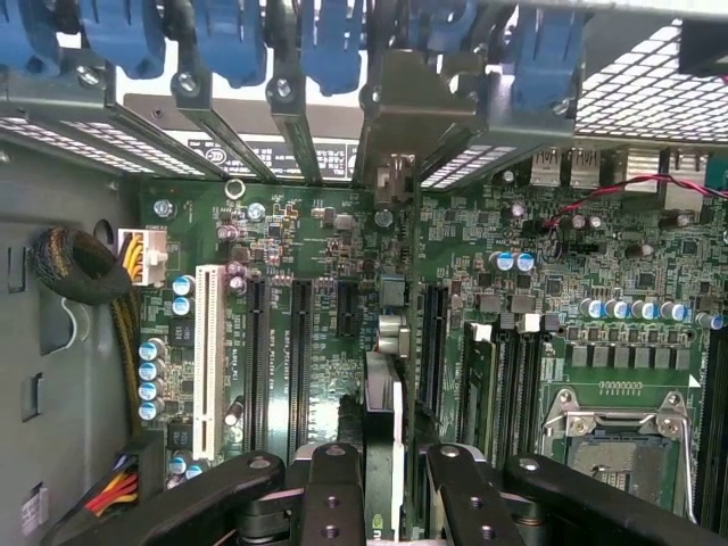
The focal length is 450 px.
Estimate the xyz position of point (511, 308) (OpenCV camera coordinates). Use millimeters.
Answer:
(69, 14, 210)

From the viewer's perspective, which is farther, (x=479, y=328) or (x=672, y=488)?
(x=672, y=488)

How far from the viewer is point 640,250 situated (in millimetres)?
205

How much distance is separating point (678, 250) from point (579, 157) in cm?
7.5

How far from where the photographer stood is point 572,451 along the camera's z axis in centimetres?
21.7

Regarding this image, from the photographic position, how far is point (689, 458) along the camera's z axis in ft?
0.729

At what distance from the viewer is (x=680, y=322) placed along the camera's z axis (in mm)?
218

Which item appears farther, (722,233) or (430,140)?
(722,233)

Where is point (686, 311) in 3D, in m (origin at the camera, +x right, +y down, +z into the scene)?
(0.153, 0.016, 0.210)

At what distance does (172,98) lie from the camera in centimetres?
10.0

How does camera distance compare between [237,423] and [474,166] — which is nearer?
[474,166]

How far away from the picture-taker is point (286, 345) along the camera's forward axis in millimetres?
208

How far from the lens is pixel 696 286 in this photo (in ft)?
0.713

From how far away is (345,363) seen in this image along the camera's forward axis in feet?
0.690

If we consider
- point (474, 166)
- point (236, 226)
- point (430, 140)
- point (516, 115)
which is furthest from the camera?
point (236, 226)

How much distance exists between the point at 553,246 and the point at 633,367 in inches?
2.80

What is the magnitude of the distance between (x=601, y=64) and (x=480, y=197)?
105 millimetres

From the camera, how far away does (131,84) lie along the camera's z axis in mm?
95

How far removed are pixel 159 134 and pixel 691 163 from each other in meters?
0.200

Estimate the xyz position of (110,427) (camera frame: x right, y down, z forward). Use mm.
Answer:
(-110, 65, 194)

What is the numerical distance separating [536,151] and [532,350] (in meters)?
0.120

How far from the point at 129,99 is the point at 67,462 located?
0.142m

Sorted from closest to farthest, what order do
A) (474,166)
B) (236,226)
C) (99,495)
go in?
(474,166), (99,495), (236,226)
